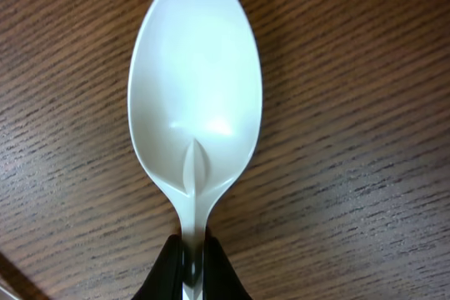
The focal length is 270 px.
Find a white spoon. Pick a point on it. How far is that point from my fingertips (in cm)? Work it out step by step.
Where the fingertips would meet: pixel (192, 248), depth ≈ 9.5 cm
White spoon: pixel (196, 77), depth ≈ 8.2 cm
Ahead = object depth - fingertip depth = 8.2 - 9.5 = -1.3 cm
Right of the fingertips ≈ 0.1 cm
Down from the fingertips ≈ -5.6 cm
Total distance = √(ahead² + right² + down²) = √((-1.3)² + 0.1² + (-5.6)²) = 5.7 cm
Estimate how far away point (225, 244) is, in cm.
9.7
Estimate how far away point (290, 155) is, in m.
0.088
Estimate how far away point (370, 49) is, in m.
0.080
